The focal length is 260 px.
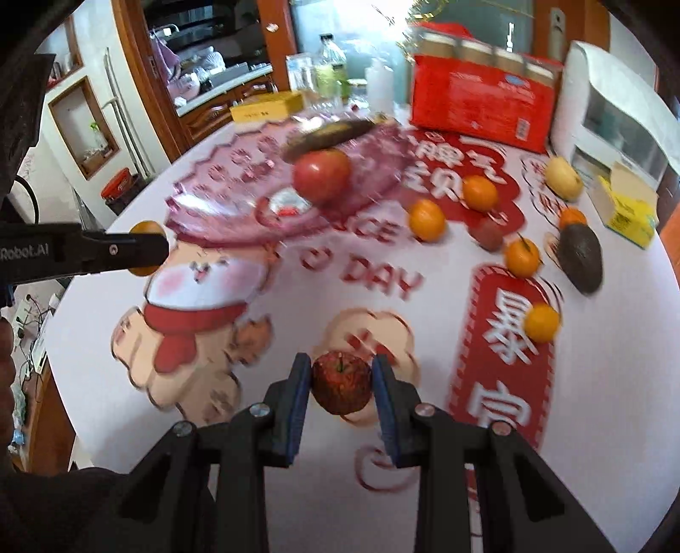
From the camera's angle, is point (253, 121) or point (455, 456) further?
point (253, 121)

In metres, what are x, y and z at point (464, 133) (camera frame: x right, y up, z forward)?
(0.229, 0.296, 0.376)

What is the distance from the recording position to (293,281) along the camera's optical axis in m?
0.239

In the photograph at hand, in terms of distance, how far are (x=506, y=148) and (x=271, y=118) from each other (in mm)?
519

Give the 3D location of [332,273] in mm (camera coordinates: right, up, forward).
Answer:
(-8, 18, 239)

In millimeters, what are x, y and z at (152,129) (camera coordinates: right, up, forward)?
(-953, 824, 852)

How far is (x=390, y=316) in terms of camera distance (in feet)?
0.691

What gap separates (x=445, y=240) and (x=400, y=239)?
48 millimetres

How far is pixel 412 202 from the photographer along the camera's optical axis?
0.930 ft

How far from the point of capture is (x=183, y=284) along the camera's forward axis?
253 mm

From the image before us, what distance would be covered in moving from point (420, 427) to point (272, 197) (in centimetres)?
31.3

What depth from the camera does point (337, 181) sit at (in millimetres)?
245

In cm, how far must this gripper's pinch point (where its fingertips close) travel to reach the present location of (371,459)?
8.4

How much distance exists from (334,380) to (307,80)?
0.681 metres

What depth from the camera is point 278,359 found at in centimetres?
19.9

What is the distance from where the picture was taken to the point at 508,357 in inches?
6.98

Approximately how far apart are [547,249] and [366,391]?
0.273 m

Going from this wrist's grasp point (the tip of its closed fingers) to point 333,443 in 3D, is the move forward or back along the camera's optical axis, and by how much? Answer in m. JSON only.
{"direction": "forward", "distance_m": 0.032}

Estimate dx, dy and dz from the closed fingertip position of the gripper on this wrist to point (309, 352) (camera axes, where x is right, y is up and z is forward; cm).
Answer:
(-2.6, -1.0, 7.1)

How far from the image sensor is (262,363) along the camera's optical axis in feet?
0.652

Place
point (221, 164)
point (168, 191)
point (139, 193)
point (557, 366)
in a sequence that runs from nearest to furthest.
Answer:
point (557, 366) → point (221, 164) → point (168, 191) → point (139, 193)

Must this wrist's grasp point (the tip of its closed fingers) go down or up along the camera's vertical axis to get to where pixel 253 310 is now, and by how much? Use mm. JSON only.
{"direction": "up", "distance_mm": 21}

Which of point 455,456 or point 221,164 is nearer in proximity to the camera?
point 455,456

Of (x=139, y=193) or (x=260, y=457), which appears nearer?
(x=260, y=457)

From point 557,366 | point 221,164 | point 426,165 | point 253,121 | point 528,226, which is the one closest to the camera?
point 557,366

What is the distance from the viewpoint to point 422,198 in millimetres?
287

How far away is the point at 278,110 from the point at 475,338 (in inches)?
23.83
